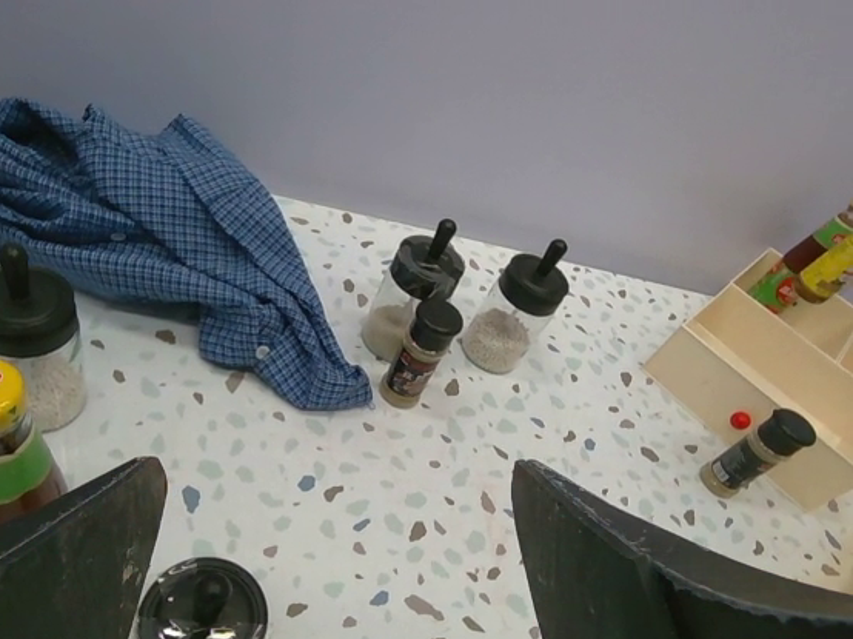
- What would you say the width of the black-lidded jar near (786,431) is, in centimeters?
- 3.7 cm
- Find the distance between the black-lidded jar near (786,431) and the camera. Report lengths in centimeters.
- 53.3 cm
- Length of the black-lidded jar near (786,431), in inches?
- 4.4 in
